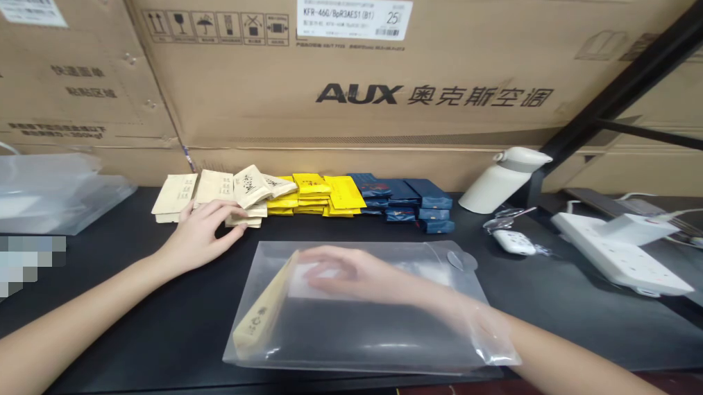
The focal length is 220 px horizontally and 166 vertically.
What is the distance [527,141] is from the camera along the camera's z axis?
0.516 metres

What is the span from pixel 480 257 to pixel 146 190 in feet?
2.062

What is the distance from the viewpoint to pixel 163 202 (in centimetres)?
31.9

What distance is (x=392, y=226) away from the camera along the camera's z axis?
0.426 meters

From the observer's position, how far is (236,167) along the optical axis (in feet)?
1.340

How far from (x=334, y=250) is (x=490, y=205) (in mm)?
388

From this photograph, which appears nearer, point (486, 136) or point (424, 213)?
point (424, 213)

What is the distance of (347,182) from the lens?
420 mm

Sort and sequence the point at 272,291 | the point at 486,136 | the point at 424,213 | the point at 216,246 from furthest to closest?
the point at 486,136 → the point at 424,213 → the point at 216,246 → the point at 272,291

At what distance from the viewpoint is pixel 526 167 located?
0.448m

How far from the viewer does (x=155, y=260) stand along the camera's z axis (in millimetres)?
212

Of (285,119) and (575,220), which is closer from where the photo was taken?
(285,119)

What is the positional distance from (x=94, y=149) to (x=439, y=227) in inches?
25.62

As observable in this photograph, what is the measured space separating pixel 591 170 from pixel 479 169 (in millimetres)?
289

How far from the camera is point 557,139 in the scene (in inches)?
20.10

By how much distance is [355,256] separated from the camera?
263 mm

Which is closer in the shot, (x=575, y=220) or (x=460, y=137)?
(x=460, y=137)

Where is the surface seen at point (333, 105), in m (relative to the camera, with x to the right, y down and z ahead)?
(-0.031, -0.195, 0.346)

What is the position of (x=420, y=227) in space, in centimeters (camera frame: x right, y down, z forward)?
(12.1, 7.3, 44.1)

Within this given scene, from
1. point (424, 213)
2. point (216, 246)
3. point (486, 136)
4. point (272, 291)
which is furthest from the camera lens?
point (486, 136)

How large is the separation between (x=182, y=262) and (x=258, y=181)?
0.182 meters

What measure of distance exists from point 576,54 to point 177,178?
0.683 metres

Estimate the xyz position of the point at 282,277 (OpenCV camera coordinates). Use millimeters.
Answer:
(-80, 121, 241)
